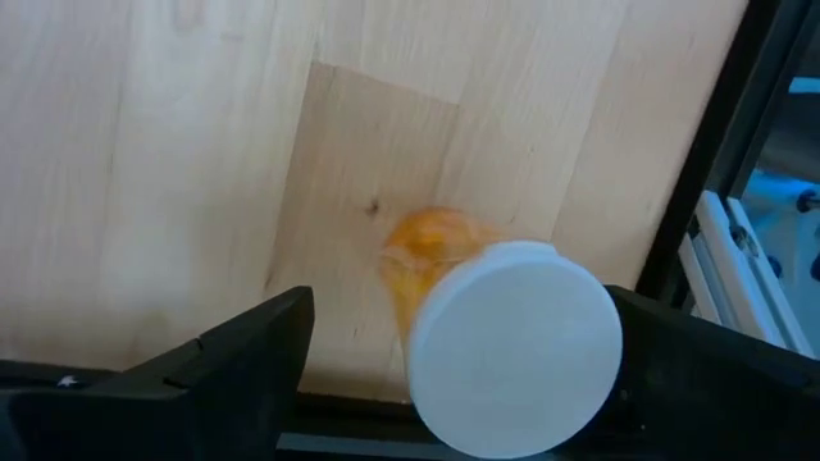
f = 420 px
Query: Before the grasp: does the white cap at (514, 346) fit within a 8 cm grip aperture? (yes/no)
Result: yes
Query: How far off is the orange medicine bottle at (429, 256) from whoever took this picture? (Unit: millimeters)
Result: roughly 121 mm
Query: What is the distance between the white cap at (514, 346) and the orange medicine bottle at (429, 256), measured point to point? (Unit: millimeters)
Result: roughly 44 mm
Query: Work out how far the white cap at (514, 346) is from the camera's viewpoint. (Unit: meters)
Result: roughly 0.084 m
